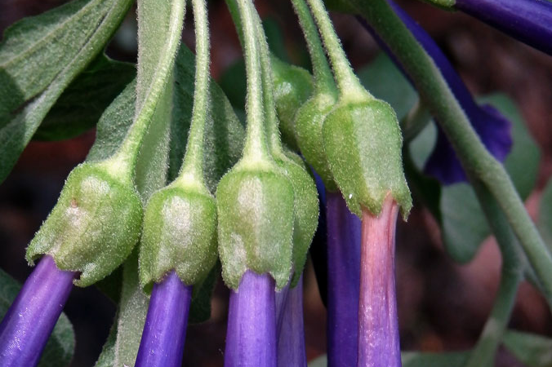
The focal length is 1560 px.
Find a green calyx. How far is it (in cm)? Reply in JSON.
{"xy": [301, 211], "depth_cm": 12.6}
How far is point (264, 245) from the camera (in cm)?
12.2
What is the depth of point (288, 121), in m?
0.135
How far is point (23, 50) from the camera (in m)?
0.148
